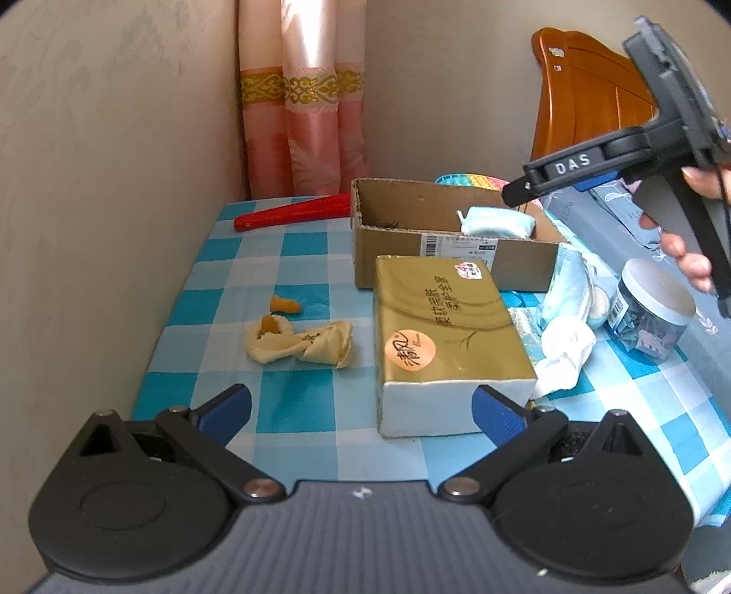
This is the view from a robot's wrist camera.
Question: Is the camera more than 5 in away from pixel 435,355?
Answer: Yep.

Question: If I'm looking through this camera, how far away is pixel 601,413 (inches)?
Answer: 9 in.

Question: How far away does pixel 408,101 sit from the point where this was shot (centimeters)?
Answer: 98 cm.

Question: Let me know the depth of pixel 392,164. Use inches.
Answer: 44 in.

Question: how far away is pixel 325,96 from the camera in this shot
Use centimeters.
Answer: 46 cm.

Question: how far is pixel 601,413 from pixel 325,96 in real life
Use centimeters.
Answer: 55 cm.

